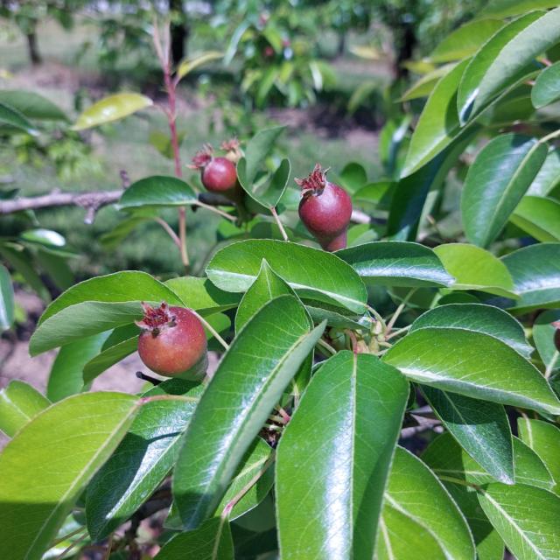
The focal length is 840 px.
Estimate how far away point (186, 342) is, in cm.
26.2
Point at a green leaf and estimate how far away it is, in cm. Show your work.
Position in the image: (240, 404)
Endpoints: (180, 514), (296, 299)
Span in the image = sqrt((296 - 180)^2 + (514 - 299)^2) = 244 px
Real span ≈ 6.9 cm
Distance = focal length * real span / span in the image = 840 * 6.9 / 244 = 23.8 cm
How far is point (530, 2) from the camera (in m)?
0.342
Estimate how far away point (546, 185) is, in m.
0.368
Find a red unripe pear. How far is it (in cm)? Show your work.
Position in the image: (325, 209)
Endpoints: (315, 165), (337, 249)
Span in the image = sqrt((337 - 315)^2 + (249 - 165)^2) = 87 px
Real span ≈ 3.1 cm
Distance = focal length * real span / span in the image = 840 * 3.1 / 87 = 29.9 cm
